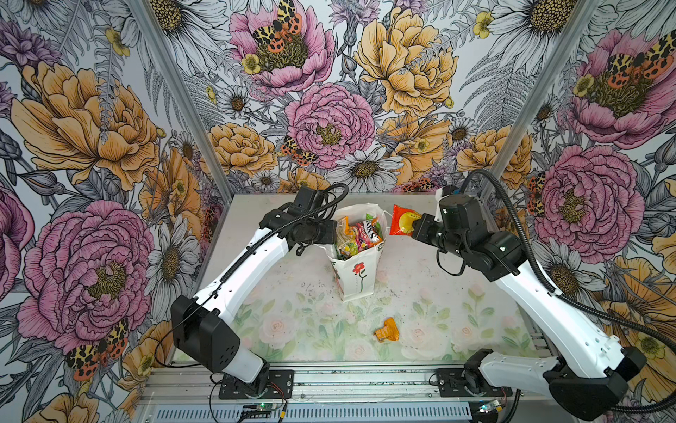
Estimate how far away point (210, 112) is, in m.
0.955
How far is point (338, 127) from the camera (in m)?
1.011
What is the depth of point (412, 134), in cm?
104.0
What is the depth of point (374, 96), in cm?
92.5
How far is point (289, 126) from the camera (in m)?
1.005
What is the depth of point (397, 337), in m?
0.824
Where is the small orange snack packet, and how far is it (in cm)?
(389, 332), 83.8 cm
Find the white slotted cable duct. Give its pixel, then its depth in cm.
(453, 411), 72.3 cm
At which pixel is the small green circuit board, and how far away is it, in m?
(485, 408), 0.729 m
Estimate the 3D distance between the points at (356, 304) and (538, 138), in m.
0.854
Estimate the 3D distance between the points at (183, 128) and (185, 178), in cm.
17.0
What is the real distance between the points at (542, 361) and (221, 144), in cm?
117.7
